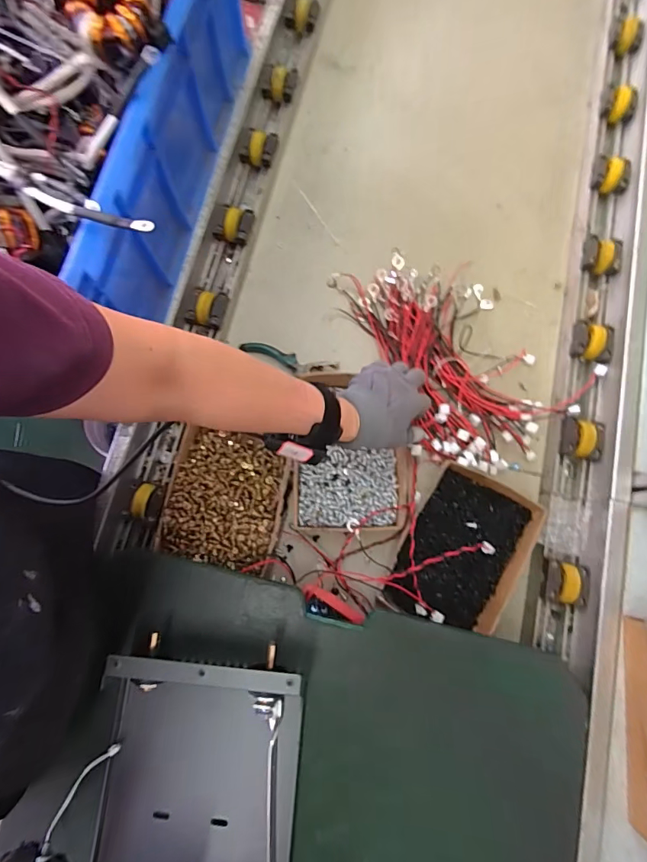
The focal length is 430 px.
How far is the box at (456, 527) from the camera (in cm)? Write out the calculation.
Edges: (477, 471), (411, 614)
Physical span ≈ 20.9 cm
Span in the image = √((477 - 411)² + (614 - 471)²) = 157 px
Depth = focal length · physical span / span in the image = 430 · 20.9 / 157 = 57.2 cm
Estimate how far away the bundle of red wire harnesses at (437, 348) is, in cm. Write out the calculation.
Edges: (343, 273), (570, 414)
Physical span ≈ 40.6 cm
Span in the image = √((570 - 343)² + (414 - 273)²) = 267 px
Depth = focal length · physical span / span in the image = 430 · 40.6 / 267 = 65.4 cm
